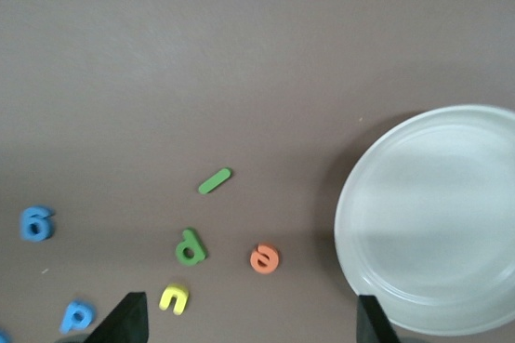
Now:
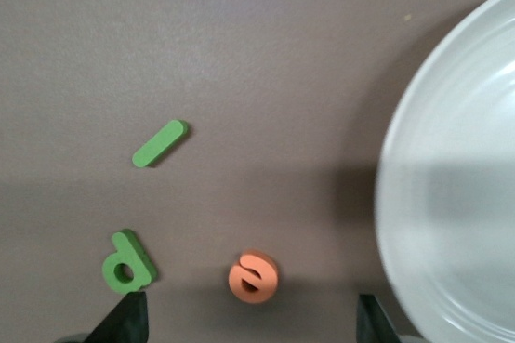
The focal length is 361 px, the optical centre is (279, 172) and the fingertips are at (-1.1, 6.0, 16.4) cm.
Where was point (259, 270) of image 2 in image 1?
[268, 255]
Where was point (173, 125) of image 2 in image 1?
[224, 171]
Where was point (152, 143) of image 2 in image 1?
[211, 181]
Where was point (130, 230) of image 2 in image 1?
[193, 228]
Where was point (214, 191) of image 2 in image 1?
[245, 209]
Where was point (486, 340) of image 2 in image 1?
[392, 297]
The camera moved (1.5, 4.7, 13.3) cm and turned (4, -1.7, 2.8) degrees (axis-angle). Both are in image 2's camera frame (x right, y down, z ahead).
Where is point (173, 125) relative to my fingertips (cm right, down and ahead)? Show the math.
In image 1: (224, 171)
Lens distortion: small
With the camera's turn undone = (224, 171) rotated by (-4, 1.7, -2.8) degrees = (235, 199)
Parallax in y = 199 - 125 = 74 px
Pixels from centre = 199 - 172 = 27 px
Depth = (focal length * move down - pixels from centre * move ahead) / parallax = (361 * 4.7 - 27 * 13.3) / 74 = (1696.7 - 359.1) / 74 = 1337.6 / 74 = 18.1 cm
Right of the camera = (x - centre x) * depth / focal length = (173 - 279) * 18.1 / 361 = -5.3 cm
Down from the camera = (y - centre y) * depth / focal length = (125 - 172) * 18.1 / 361 = -2.4 cm
From the fingertips = (right, down, depth) - fingertips = (-5.3, -2.4, 18.1) - (-1.1, 6.0, 16.4) = (-4.2, -8.4, 1.7) cm
Between the fingers? no
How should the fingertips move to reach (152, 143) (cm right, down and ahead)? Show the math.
In image 1: (211, 181)
Lens distortion: small
With the camera's turn undone = (211, 181) rotated by (-4, 1.7, -2.8) degrees = (223, 209)
Parallax in x = 223 - 152 = 71 px
Pixels from centre = 223 - 279 = -56 px
Depth = (focal length * move right - pixels from centre * move ahead) / parallax = (361 * 1.5 - (-56) * 13.3) / 71 = (541.5 - (-744.8)) / 71 = 1286.3 / 71 = 18.1 cm
Right of the camera = (x - centre x) * depth / focal length = (152 - 279) * 18.1 / 361 = -6.4 cm
Down from the camera = (y - centre y) * depth / focal length = (143 - 172) * 18.1 / 361 = -1.5 cm
From the fingertips = (right, down, depth) - fingertips = (-6.4, -1.5, 18.1) - (-1.1, 6.0, 16.4) = (-5.3, -7.5, 1.7) cm
Between the fingers? no
